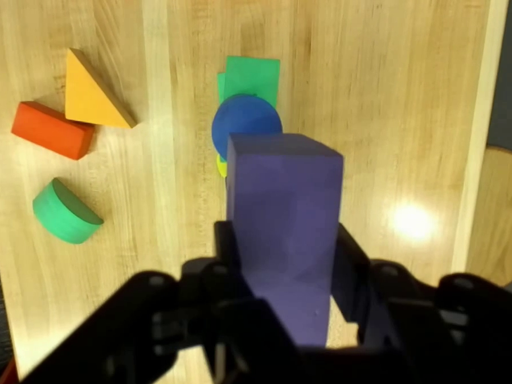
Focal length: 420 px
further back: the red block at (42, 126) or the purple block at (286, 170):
The red block
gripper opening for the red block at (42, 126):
4 centimeters
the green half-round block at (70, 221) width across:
5 centimeters
